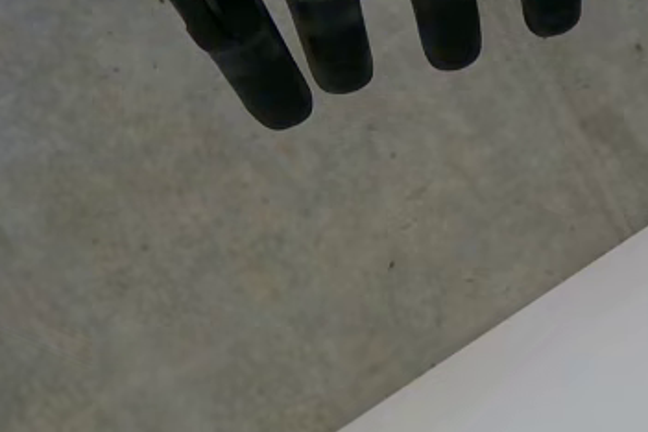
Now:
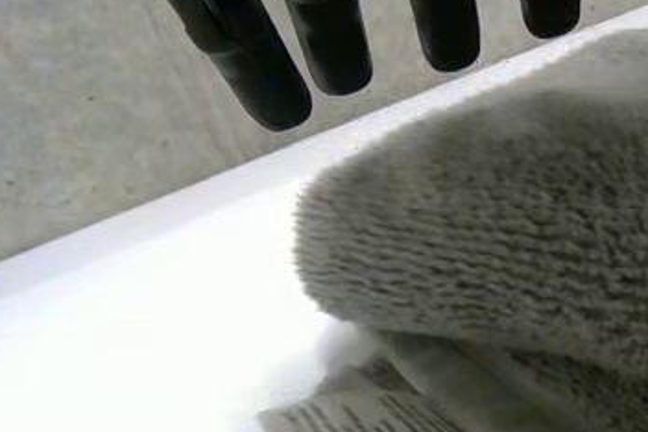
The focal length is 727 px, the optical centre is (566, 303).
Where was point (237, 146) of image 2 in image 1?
[626, 222]
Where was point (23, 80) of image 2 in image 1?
[474, 196]
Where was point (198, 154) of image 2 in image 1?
[597, 233]
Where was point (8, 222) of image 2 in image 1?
[470, 312]
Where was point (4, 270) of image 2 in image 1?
[483, 350]
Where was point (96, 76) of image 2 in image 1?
[522, 183]
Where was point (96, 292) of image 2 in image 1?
[601, 354]
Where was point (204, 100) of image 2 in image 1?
[598, 187]
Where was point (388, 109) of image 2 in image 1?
out of view
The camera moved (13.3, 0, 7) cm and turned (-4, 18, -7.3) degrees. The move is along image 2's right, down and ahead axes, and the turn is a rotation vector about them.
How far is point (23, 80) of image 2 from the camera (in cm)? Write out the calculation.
Match in image 1: (474, 196)
Lens distortion: too large to triangulate
Estimated depth ≈ 52.9 cm
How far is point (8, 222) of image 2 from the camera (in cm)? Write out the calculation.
Match in image 1: (470, 312)
Lens distortion: too large to triangulate
Estimated depth ≈ 54.5 cm
